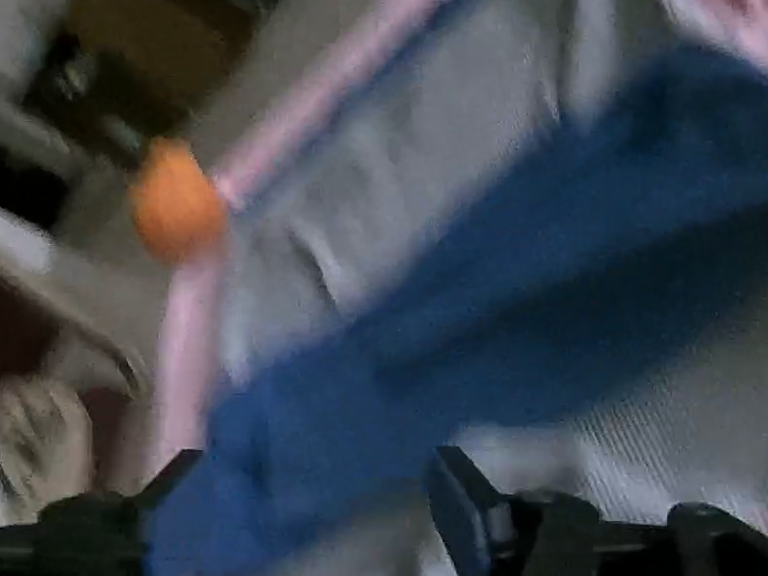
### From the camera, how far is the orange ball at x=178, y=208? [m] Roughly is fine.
0.71 metres

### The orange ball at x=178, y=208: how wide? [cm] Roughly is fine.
9 centimetres

